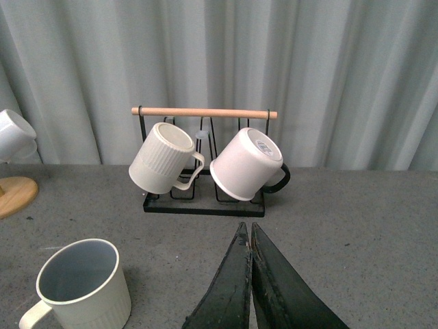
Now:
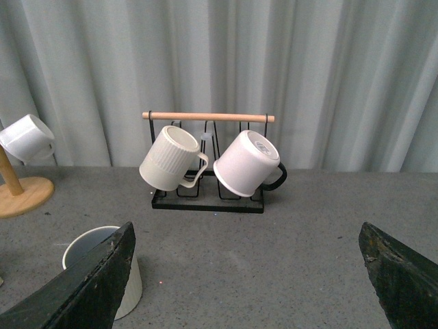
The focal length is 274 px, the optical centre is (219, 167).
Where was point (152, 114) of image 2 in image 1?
[142, 110]
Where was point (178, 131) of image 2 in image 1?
[171, 129]
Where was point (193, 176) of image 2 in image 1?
[188, 176]
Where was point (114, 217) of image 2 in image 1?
[102, 222]
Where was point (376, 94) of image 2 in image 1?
[386, 88]
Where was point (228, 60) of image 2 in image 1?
[226, 50]
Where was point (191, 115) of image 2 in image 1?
[186, 111]
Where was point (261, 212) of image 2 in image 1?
[262, 215]
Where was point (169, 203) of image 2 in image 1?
[162, 206]
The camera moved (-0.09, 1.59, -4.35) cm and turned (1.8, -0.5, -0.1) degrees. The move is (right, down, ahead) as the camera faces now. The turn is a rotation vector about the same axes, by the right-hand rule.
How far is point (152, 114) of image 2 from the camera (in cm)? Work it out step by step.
Same point in image 1: (142, 110)
Lens distortion: small
Without the rotation = (142, 110) rotated by (-1.8, 0.5, 0.1) degrees = (145, 119)
Disparity in x = 145 - 152 = -7 px, too small to triangulate
Depth by eye ≈ 51.8 cm
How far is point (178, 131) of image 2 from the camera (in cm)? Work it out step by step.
Same point in image 1: (171, 129)
Lens distortion: small
Without the rotation = (171, 129) rotated by (-1.8, 0.5, 0.1) degrees = (174, 138)
Disparity in y = 138 - 131 = 7 px, too small to triangulate
Depth by eye ≈ 50.3 cm
